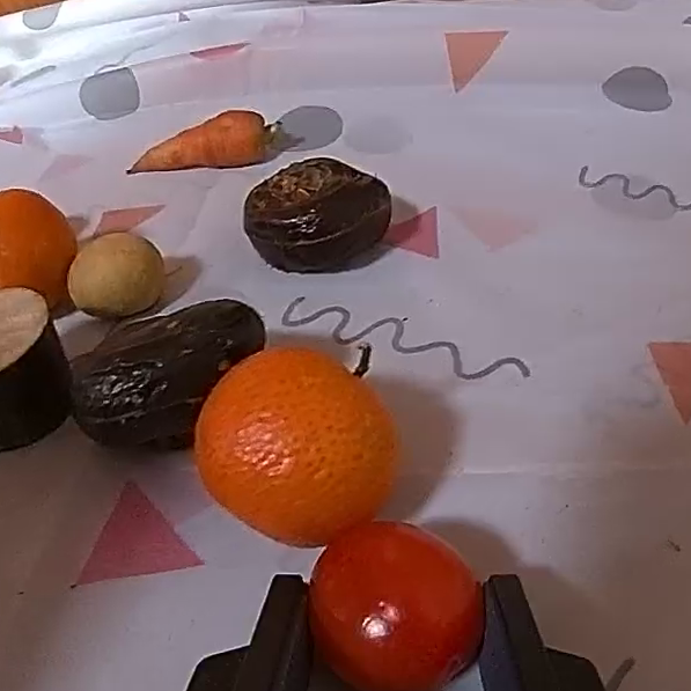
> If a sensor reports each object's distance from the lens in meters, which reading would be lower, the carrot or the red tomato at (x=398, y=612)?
the red tomato
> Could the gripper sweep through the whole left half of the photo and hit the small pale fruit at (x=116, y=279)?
yes
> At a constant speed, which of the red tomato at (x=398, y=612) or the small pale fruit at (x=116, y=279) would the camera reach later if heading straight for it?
the small pale fruit
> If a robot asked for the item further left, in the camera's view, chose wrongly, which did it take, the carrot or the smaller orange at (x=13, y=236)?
the carrot
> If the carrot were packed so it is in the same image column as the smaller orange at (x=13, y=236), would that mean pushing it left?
yes
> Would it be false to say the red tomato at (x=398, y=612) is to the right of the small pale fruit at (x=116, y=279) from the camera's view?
no
